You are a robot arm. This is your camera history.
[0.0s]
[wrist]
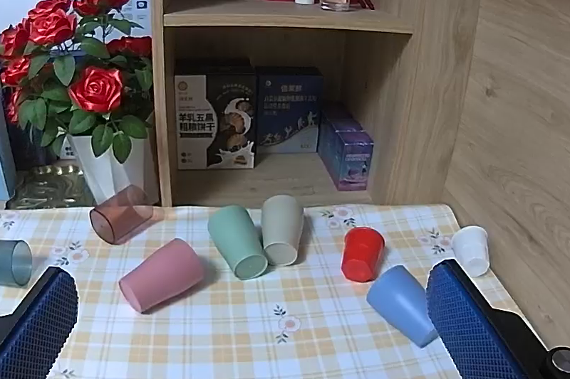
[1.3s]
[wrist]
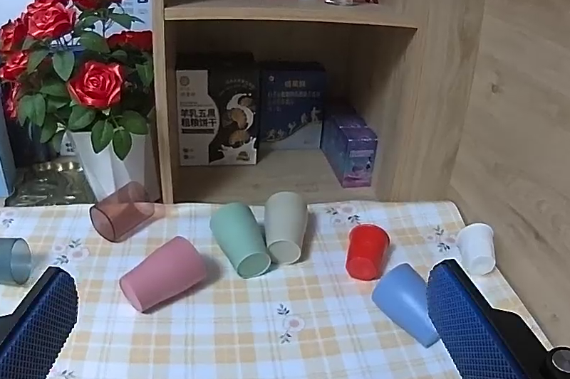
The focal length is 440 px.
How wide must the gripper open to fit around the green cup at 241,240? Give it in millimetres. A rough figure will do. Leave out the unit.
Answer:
68
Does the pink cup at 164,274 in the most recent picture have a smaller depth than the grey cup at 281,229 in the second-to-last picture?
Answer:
yep
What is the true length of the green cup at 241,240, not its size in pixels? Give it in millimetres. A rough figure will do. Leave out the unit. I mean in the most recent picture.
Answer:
121
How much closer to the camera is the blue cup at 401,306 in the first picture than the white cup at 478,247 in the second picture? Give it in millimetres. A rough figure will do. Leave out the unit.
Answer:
96
